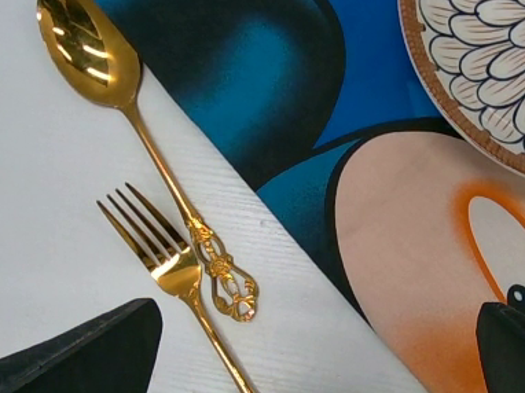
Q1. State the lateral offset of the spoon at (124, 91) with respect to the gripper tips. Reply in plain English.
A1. To line the gripper up with the spoon, it needs to move 11.2 cm left.

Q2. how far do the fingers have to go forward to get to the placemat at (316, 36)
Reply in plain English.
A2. The placemat lies ahead of the gripper tips, along the gripper axis, by 19.5 cm.

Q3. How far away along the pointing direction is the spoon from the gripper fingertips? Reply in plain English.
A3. The approach-axis offset between the TCP and the spoon is 17.0 cm.

